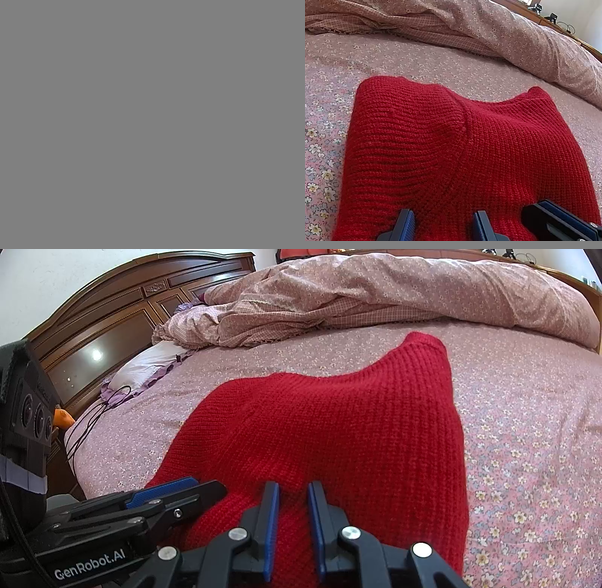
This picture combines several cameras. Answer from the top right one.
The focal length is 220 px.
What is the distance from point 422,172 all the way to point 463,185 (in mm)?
27

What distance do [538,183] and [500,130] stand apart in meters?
0.050

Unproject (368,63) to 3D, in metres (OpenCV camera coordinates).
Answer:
(-0.150, -0.108, 0.361)

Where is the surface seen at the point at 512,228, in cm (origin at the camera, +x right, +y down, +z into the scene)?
(3.7, 6.5, 11.8)

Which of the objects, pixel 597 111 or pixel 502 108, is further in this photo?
pixel 597 111

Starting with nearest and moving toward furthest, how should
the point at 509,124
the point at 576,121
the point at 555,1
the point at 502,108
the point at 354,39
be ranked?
the point at 509,124 < the point at 502,108 < the point at 354,39 < the point at 576,121 < the point at 555,1

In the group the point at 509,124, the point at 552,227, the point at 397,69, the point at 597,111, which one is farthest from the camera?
the point at 597,111

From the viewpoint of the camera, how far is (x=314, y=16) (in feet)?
1.372

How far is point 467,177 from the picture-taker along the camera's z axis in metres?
0.132

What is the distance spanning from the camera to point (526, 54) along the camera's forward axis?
24.57 inches

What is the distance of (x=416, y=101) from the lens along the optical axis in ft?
0.532

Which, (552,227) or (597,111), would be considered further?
(597,111)

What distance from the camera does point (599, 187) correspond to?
0.309 metres

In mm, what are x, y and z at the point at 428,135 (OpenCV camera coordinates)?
(-16, 10, 143)

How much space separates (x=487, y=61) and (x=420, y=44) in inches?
7.71

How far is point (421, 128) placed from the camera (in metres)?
0.145

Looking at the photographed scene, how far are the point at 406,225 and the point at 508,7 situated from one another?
7.997 ft

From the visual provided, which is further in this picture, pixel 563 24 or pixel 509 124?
pixel 563 24

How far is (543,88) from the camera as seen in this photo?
61.9 cm

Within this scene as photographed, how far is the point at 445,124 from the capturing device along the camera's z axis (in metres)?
0.153

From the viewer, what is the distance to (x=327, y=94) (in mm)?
242

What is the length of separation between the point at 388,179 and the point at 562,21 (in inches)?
121.43

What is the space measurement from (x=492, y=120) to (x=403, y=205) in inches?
3.85
